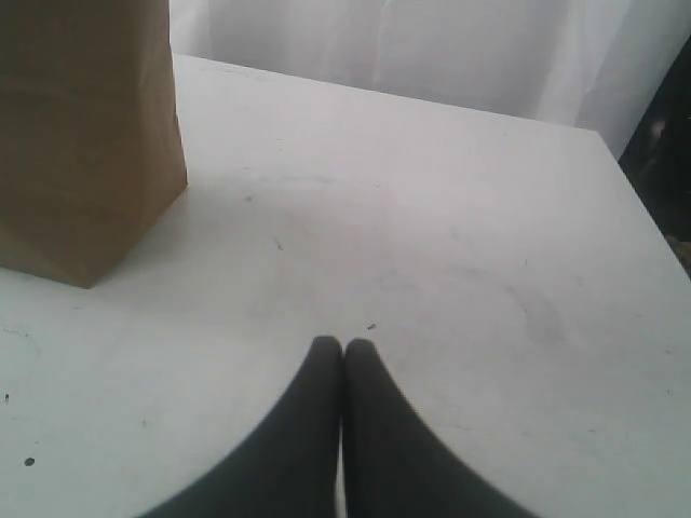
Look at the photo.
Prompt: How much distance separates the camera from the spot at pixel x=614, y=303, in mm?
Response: Roughly 392 mm.

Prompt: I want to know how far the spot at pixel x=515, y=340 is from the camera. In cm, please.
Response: I'd estimate 34.9 cm.

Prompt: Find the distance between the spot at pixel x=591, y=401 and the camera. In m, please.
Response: The depth is 0.315 m.

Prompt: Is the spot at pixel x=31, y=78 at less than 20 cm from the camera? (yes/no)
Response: No.

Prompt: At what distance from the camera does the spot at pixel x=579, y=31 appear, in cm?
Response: I'd estimate 64.6 cm.

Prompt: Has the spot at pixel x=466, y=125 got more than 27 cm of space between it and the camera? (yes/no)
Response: Yes.

